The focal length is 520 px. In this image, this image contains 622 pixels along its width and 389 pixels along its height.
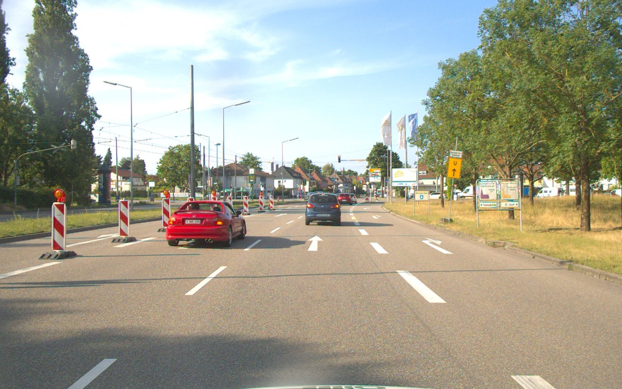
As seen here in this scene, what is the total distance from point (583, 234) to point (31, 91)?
72631mm

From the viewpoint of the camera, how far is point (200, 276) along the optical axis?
9.43 m

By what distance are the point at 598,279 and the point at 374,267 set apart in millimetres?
4215

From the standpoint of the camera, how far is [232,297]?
7.72m

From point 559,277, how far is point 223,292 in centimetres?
634

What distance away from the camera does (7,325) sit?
599 centimetres

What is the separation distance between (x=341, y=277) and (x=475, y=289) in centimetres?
234

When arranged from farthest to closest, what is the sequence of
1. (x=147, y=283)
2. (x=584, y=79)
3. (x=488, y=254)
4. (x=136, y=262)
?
(x=584, y=79) > (x=488, y=254) > (x=136, y=262) > (x=147, y=283)

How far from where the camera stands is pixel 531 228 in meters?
22.8

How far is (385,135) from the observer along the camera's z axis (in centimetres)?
6494

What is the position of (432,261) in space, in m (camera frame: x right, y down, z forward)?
(2.69, 1.54, 12.05)

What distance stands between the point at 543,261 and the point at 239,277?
24.3ft

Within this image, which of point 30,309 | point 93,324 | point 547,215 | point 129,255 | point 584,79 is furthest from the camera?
point 547,215

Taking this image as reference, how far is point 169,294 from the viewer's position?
25.8 ft

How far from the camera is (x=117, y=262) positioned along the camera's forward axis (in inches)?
446

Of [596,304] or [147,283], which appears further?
[147,283]

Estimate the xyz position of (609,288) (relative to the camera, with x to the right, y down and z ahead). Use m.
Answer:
(4.97, 1.56, 8.85)

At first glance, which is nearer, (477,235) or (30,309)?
(30,309)

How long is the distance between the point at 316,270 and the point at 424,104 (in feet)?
74.1

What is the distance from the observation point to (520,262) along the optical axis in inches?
479

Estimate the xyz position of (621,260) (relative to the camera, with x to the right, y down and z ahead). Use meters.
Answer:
(6.85, 1.48, 11.75)

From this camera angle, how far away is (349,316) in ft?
21.3

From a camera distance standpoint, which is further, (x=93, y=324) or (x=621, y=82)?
(x=621, y=82)
